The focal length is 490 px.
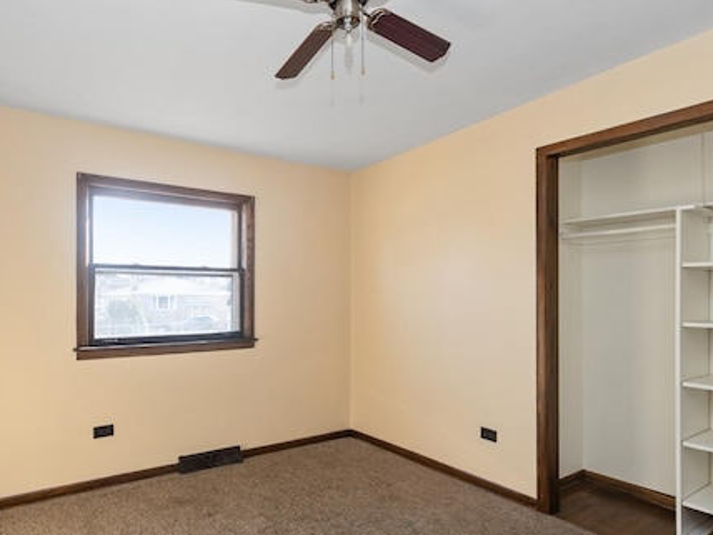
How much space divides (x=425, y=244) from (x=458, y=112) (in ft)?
3.52

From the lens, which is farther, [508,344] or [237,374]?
[237,374]

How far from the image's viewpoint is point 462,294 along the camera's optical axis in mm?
3747

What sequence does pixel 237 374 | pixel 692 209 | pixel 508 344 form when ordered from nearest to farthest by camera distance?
pixel 692 209 → pixel 508 344 → pixel 237 374

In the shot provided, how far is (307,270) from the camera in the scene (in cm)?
452

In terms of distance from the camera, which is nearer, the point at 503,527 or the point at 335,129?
the point at 503,527

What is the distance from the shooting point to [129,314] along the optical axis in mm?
3562

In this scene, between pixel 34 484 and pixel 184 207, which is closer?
pixel 34 484

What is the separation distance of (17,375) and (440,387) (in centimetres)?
301

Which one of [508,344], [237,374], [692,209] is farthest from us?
[237,374]

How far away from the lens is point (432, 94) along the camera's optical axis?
3.11 meters

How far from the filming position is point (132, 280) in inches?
141

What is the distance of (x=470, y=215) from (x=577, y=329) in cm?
115

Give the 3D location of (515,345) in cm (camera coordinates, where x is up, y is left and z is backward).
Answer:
(-53, -105, -336)

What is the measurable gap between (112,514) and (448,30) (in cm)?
332

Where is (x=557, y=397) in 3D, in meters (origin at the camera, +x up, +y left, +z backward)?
(-0.83, -1.26, -3.19)

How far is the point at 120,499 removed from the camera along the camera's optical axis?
3.09 m

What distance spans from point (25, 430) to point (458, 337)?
3.08 metres

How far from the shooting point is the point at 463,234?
3.76m

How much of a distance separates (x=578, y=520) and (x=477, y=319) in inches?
54.7

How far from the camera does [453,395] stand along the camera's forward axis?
3777mm

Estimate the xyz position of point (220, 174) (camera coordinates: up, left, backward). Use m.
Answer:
(0.76, 1.13, -3.99)

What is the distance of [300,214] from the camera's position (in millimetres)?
4500
